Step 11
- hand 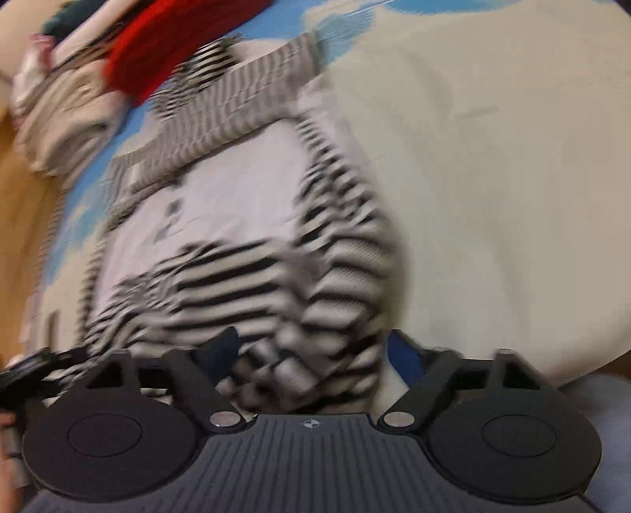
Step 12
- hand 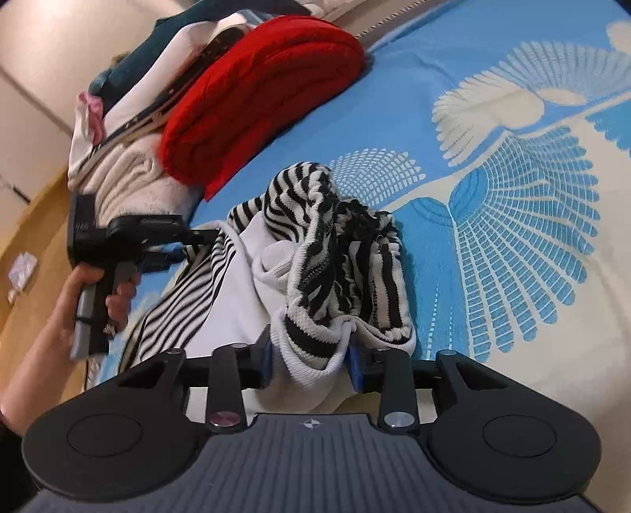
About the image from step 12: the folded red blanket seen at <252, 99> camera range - 60.3 centimeters
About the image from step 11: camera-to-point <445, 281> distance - 15.3 centimeters
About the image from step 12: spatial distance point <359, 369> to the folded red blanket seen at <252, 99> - 68.2 centimeters
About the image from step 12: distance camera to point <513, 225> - 17.1 centimeters
